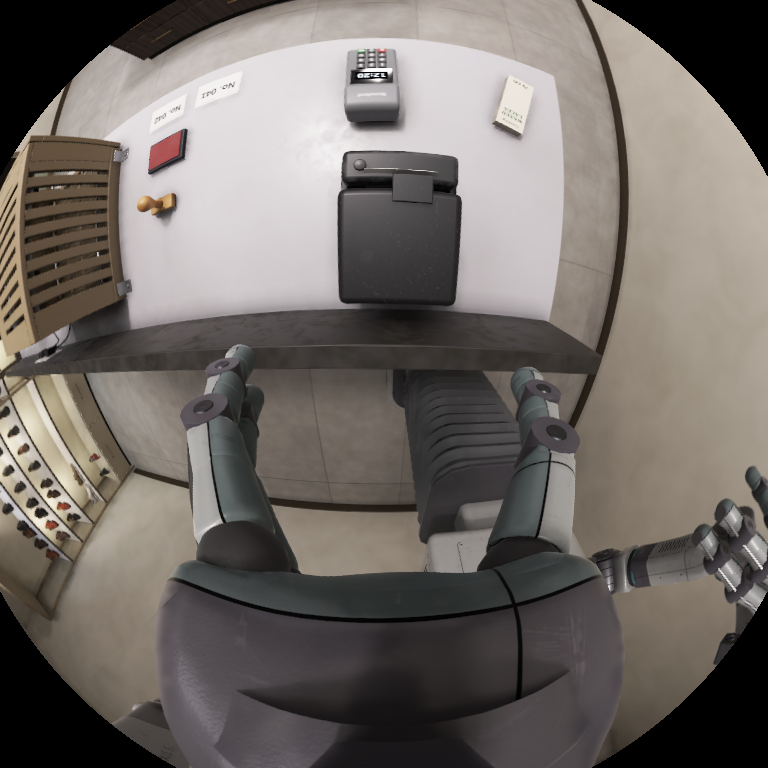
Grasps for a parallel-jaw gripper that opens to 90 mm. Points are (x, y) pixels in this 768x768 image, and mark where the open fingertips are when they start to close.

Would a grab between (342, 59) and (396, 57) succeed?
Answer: No

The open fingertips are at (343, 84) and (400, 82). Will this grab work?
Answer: Yes

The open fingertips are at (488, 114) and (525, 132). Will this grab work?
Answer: No

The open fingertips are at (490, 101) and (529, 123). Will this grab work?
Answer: Yes

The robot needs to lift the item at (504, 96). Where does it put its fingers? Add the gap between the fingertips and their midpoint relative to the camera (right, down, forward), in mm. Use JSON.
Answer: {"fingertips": [[493, 96], [529, 115]], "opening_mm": 72, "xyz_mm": [220, -477, 226]}

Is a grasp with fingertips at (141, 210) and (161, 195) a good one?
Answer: Yes

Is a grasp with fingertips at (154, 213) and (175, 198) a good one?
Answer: No

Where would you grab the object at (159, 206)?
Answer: [[150, 189], [151, 219]]

